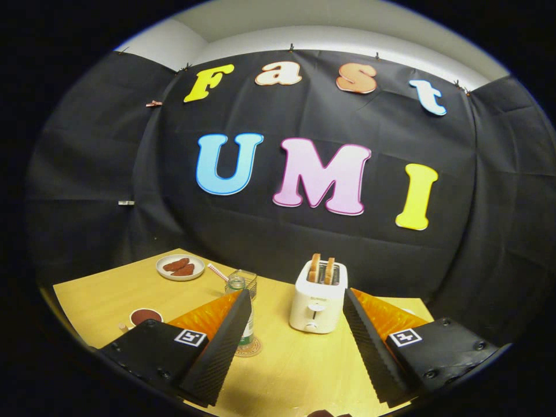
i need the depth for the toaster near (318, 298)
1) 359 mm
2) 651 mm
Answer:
1) 359 mm
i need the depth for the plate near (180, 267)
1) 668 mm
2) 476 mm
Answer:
1) 668 mm
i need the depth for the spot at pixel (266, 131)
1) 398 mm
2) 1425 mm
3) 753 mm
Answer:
3) 753 mm
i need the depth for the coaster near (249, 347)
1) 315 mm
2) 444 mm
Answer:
1) 315 mm
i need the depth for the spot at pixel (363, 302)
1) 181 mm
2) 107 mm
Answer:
2) 107 mm
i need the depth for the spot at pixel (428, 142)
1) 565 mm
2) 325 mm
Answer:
1) 565 mm
